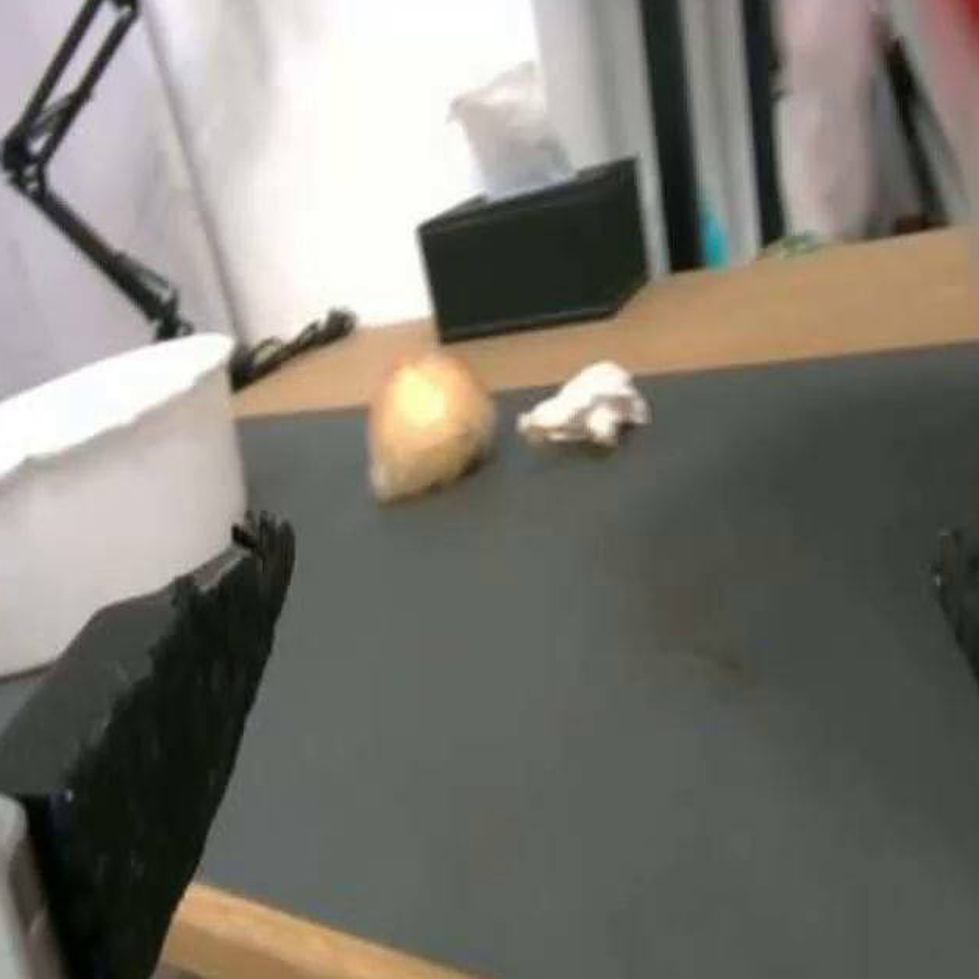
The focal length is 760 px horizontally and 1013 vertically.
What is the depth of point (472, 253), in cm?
75.2
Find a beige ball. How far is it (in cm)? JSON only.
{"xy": [431, 425], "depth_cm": 47.3}
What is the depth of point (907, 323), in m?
0.520
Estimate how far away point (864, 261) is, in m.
0.654
